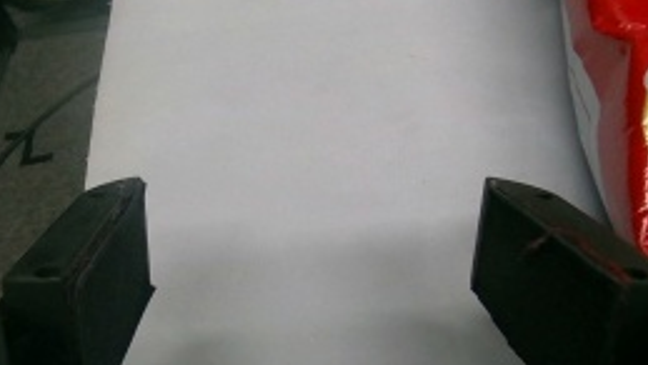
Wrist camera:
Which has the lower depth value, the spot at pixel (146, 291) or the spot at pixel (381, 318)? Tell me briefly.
The spot at pixel (146, 291) is the nearer one.
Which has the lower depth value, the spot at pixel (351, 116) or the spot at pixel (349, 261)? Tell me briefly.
The spot at pixel (349, 261) is the nearer one.
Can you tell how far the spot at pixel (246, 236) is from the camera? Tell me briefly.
About 0.136 metres.
